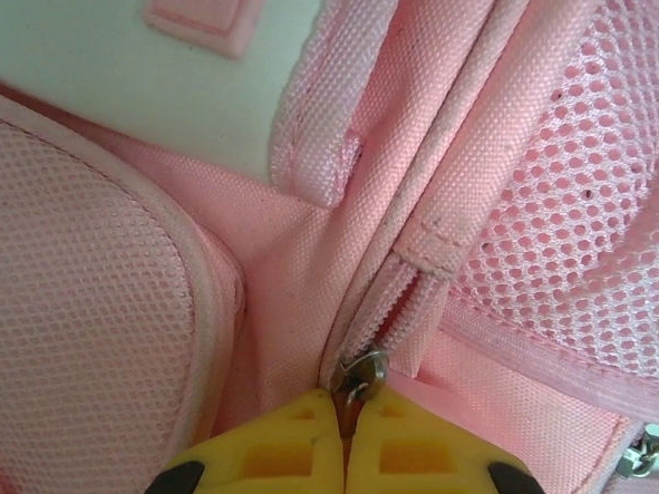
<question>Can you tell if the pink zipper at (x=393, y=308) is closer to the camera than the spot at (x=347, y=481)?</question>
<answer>nope</answer>
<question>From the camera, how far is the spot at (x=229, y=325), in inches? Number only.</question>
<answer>3.7</answer>
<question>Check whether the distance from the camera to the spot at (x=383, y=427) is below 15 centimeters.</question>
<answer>yep</answer>
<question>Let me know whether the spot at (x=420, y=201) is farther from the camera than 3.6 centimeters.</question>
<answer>yep</answer>
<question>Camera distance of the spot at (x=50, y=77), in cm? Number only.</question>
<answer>8.4</answer>
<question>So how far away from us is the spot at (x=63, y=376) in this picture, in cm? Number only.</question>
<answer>9.1</answer>
